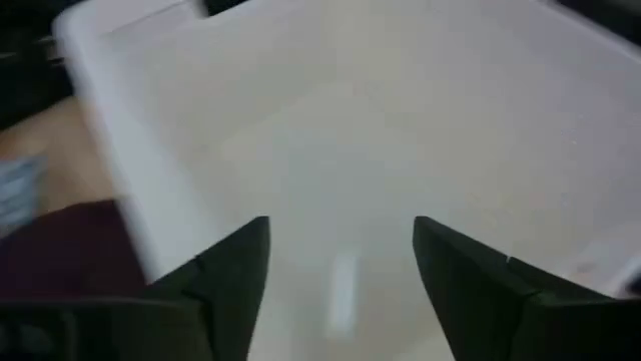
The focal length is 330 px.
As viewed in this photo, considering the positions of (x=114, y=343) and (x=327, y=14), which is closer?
(x=114, y=343)

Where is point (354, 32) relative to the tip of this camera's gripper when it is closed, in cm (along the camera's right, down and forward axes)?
(3.1, -19.5, 27.8)

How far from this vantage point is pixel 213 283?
0.06 metres

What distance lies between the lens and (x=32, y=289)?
0.33 m

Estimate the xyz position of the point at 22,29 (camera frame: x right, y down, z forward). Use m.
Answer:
(-0.307, -0.157, 0.334)

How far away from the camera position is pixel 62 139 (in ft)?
1.57

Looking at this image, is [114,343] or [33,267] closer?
[114,343]

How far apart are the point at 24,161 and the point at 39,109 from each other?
136mm

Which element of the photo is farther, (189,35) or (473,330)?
(189,35)

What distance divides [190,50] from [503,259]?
1.113 feet

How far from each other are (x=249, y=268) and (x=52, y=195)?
1.603ft

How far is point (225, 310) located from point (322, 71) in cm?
37.8

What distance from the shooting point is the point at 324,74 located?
40.7 centimetres

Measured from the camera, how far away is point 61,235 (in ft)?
1.17

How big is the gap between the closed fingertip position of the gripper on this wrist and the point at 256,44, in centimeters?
31.3

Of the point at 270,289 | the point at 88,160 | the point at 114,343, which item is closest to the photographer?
the point at 114,343

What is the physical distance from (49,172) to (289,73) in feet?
1.20

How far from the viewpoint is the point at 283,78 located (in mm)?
392

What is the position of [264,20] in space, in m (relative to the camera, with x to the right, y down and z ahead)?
(-0.058, -0.172, 0.348)

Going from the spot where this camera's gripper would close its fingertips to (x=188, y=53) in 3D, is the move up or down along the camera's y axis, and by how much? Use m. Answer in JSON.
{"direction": "up", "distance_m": 0.147}

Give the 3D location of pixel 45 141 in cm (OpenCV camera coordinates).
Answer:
(-40.7, -5.8, 47.9)

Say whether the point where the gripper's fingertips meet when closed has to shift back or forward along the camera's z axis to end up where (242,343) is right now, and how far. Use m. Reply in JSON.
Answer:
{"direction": "back", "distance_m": 0.031}

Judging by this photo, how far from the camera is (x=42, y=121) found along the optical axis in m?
0.50

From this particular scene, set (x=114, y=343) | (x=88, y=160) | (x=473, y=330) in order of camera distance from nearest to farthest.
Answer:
(x=114, y=343) < (x=473, y=330) < (x=88, y=160)

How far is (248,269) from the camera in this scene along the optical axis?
8.0cm

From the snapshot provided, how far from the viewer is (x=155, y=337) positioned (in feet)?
0.14
